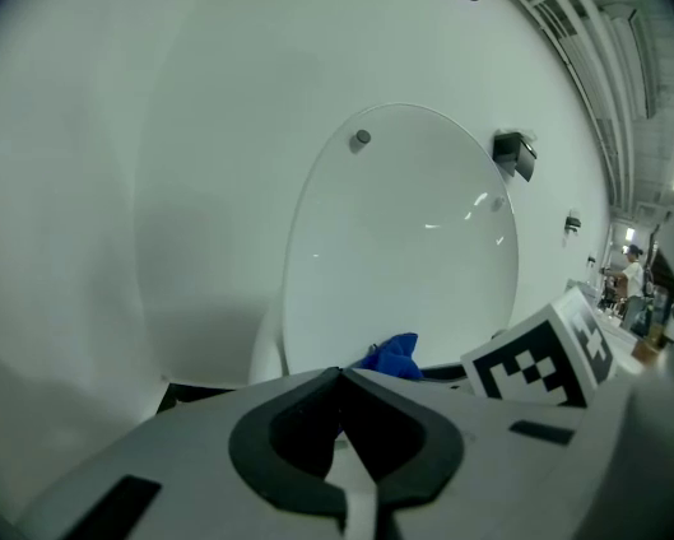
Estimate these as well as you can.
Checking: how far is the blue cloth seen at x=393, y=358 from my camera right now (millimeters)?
193 millimeters
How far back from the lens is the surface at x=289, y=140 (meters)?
0.389 meters
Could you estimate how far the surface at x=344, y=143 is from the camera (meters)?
0.170 meters
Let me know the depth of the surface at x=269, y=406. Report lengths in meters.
0.062 meters
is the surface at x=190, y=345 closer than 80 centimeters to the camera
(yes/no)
yes
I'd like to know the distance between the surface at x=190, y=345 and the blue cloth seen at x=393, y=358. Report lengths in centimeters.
56.6 centimeters
